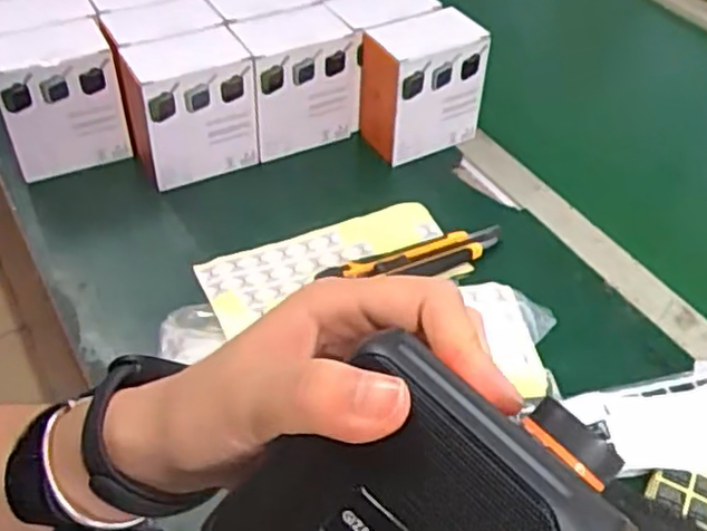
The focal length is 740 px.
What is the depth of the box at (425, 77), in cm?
70.0
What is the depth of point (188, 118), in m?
0.63
